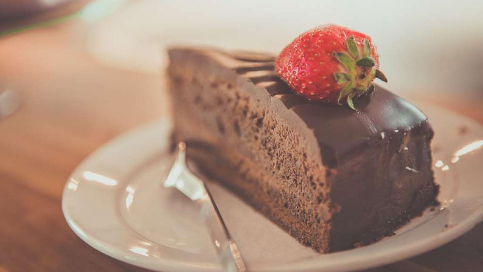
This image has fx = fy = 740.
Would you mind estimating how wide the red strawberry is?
Roughly 2.7 centimeters
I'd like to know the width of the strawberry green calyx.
Roughly 2.4 centimeters
